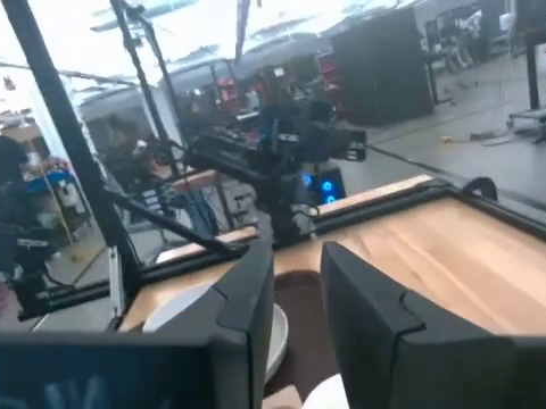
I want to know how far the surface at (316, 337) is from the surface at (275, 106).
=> 0.388 m
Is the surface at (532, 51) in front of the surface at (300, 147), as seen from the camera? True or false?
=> false
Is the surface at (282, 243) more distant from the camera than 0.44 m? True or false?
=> true
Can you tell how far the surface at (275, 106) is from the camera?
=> 0.648 m
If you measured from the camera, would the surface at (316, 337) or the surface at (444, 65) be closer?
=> the surface at (316, 337)
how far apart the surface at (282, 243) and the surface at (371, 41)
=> 4.601 m
